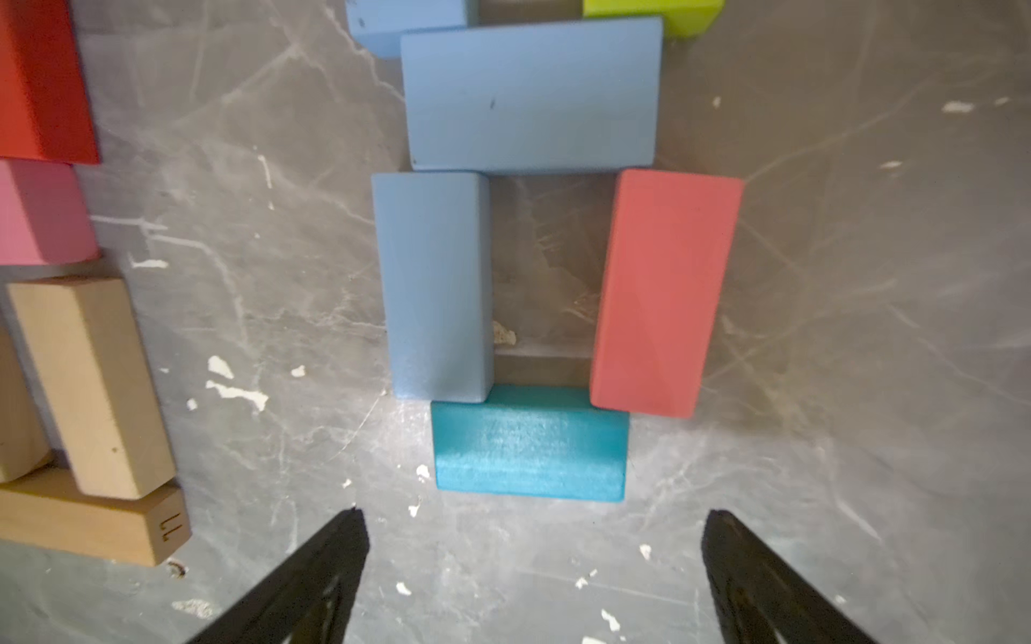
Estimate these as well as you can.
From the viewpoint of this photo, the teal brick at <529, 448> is 0.110 m away.
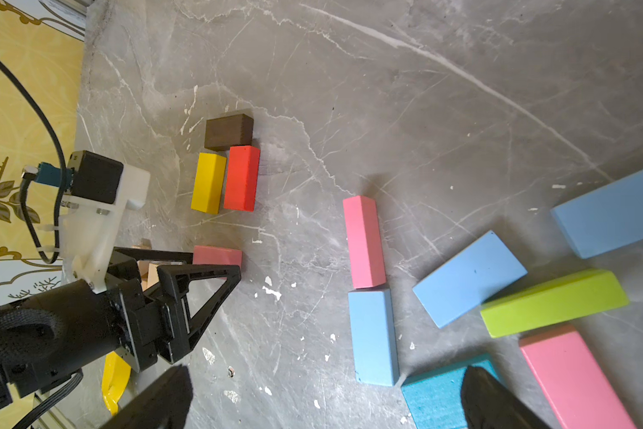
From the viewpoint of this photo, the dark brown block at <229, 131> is 0.297 m away.
